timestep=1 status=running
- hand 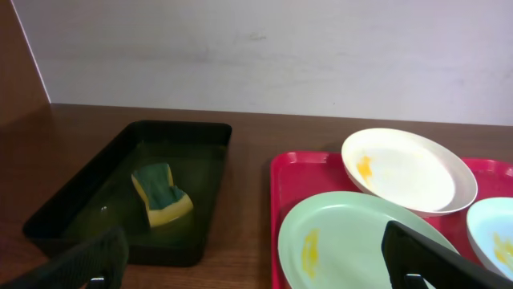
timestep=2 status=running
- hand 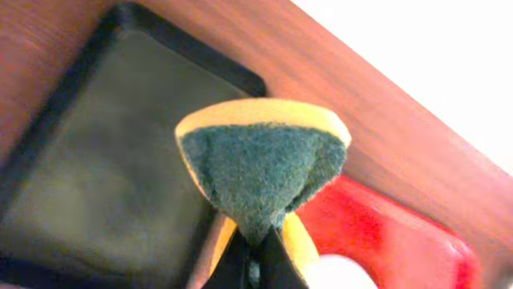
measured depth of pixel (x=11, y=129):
9.6in
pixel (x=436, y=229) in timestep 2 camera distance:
16.9in
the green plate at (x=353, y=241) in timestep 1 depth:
11.9in
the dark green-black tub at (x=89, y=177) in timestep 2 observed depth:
10.3in
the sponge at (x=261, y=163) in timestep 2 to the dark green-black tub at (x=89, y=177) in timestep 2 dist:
9.9in
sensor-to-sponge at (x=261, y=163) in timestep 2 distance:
3.0in
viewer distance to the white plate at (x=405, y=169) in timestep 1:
16.3in
